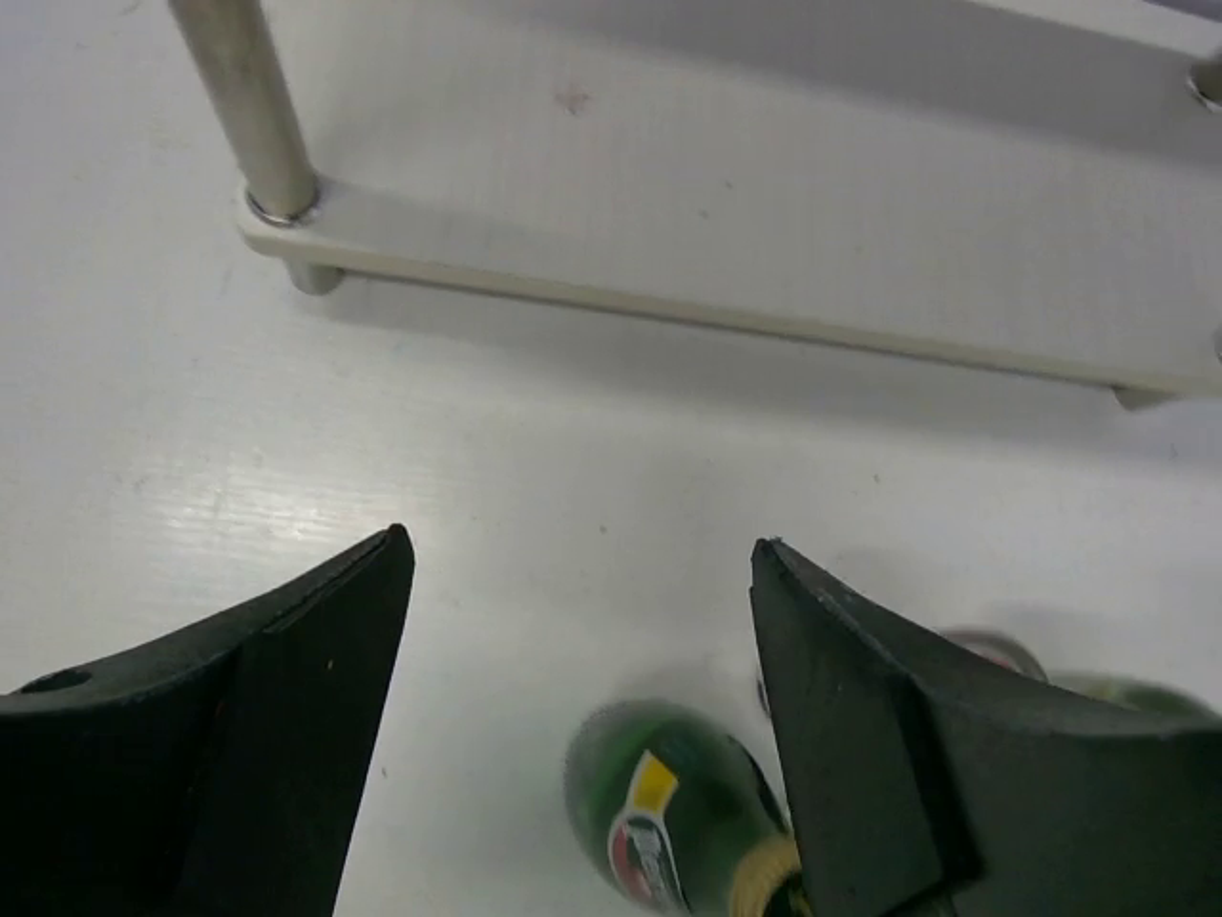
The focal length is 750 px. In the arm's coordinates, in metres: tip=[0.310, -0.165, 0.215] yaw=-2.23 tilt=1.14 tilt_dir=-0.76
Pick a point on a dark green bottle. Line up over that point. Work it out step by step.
Dark green bottle: at (669, 812)
Going straight down, the gripper lands at: (495, 609)
Offset right in the image ~ 0.043 m
Offset up in the image ~ -0.064 m
Image right, in the arm's axes = (cos(yaw), sin(yaw)) = (cos(-2.23), sin(-2.23)) = (-0.612, -0.790)
Image up, in the arm's axes = (-sin(yaw), cos(yaw)) = (0.790, -0.612)
Move = offset right * image right + offset up * image up = 0.043 * (-0.612, -0.790) + (-0.064) * (0.790, -0.612) = (-0.077, 0.005) m
Goal = tip + move = (0.310, -0.165) + (-0.077, 0.005) = (0.233, -0.160) m
Distance to move = sqrt((-0.077)**2 + 0.005**2) = 0.077 m
Lined up before moving (within 0.02 m)? 0.077 >= 0.02, so no
